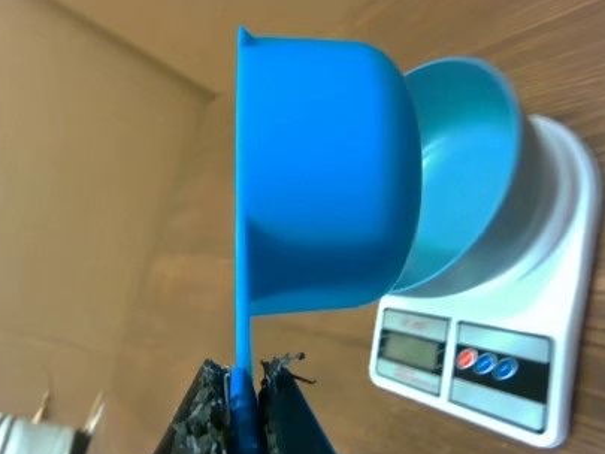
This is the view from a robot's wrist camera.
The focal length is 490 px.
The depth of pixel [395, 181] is 12 centimeters.
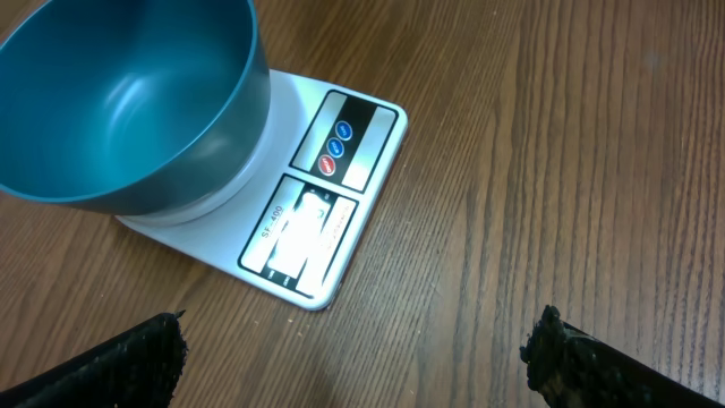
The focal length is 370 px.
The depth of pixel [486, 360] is 21 centimeters.
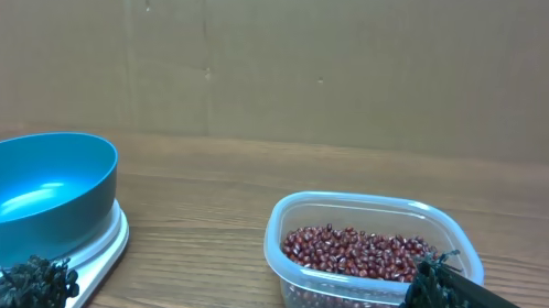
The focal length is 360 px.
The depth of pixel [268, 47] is 58 centimeters.
